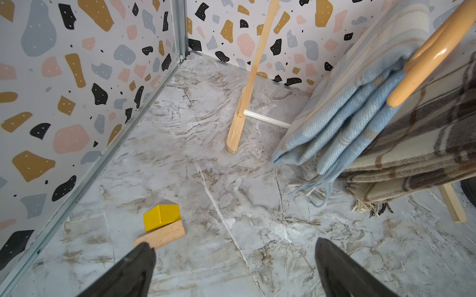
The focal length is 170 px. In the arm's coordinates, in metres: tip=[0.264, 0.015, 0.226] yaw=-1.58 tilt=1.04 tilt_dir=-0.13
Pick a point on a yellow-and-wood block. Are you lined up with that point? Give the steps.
Yellow-and-wood block: at (162, 214)
Spot straight below the gripper: (207, 260)
Offset right in the image ≈ -0.080 m
Offset up in the image ≈ 0.058 m
Image right, in the arm's axes = (cos(yaw), sin(yaw)) = (cos(-1.58), sin(-1.58)) = (-0.009, -1.000)
Image up, in the arm's axes = (-sin(yaw), cos(yaw)) = (1.000, -0.009)
Move = offset right × image right + offset up × image up = -0.080 × (-0.009, -1.000) + 0.058 × (1.000, -0.009) = (0.059, 0.079) m
Target = tip + move = (0.264, 0.015) + (0.059, 0.079) = (0.323, 0.094) m
Length of the move = √(0.059² + 0.079²) = 0.099 m
Lined up (within 0.02 m)? 0.099 ≥ 0.02, so no
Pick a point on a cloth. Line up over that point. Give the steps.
Cloth: at (420, 155)
Spot straight below the gripper: (207, 260)
Offset right in the image ≈ 0.275 m
Offset up in the image ≈ 0.117 m
Image right, in the arm's axes = (cos(yaw), sin(yaw)) = (cos(-1.58), sin(-1.58)) = (-0.009, -1.000)
Image up, in the arm's axes = (-sin(yaw), cos(yaw)) = (1.000, -0.009)
Move = offset right × image right + offset up × image up = 0.275 × (-0.009, -1.000) + 0.117 × (1.000, -0.009) = (0.115, -0.276) m
Target = tip + move = (0.264, 0.015) + (0.115, -0.276) = (0.379, -0.261) m
Length of the move = √(0.115² + (-0.276)²) = 0.299 m
Lined up before moving (within 0.02 m)? 0.299 ≥ 0.02, so no
